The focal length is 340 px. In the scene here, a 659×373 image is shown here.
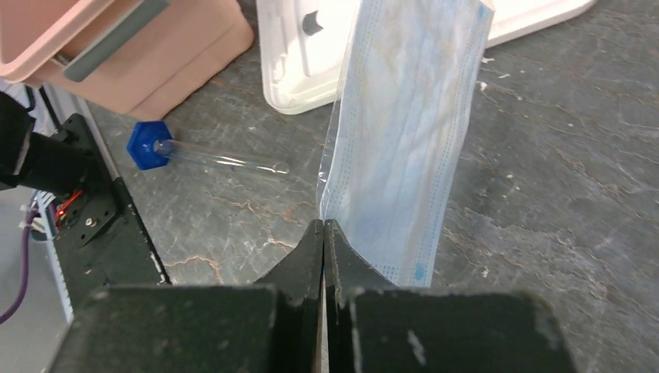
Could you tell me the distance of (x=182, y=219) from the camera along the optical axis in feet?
1.147

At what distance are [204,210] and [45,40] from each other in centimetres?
18.8

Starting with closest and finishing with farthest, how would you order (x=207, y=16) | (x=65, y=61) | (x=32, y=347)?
(x=65, y=61) < (x=207, y=16) < (x=32, y=347)

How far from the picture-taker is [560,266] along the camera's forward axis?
8.63 inches

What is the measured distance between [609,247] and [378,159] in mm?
172

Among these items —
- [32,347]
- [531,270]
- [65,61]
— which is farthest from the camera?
[32,347]

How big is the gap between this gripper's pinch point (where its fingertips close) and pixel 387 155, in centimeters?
4.7

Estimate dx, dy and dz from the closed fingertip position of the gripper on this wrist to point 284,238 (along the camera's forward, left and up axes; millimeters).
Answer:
(150, 37, -28)

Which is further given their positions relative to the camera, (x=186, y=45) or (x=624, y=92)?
(x=186, y=45)

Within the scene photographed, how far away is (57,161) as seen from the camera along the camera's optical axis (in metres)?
0.378

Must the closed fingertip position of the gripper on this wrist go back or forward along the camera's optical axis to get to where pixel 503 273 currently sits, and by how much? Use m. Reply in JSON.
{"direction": "forward", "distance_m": 0.081}

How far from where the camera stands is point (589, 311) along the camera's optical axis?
20.7cm

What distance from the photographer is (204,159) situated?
14.25 inches

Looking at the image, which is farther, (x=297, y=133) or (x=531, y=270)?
(x=297, y=133)

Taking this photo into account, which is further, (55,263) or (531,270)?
(55,263)

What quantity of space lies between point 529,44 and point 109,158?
47.3cm

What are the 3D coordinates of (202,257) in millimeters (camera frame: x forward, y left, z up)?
(326, 122, -68)

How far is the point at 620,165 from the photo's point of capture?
0.733 ft

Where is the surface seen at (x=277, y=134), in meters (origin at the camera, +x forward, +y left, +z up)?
(0.336, 0.050, 0.053)

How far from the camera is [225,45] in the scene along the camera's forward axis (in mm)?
360

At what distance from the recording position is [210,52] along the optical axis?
14.08 inches

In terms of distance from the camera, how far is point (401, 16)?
0.464ft

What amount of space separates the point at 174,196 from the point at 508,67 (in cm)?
34.3

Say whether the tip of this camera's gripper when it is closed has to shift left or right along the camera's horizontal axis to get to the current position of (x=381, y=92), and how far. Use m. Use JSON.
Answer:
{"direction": "right", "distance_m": 0.026}

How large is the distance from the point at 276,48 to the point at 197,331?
0.369 meters

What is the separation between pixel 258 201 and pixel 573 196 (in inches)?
9.94

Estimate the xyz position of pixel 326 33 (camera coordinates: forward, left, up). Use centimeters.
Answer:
(34.6, 0.1, 15.9)
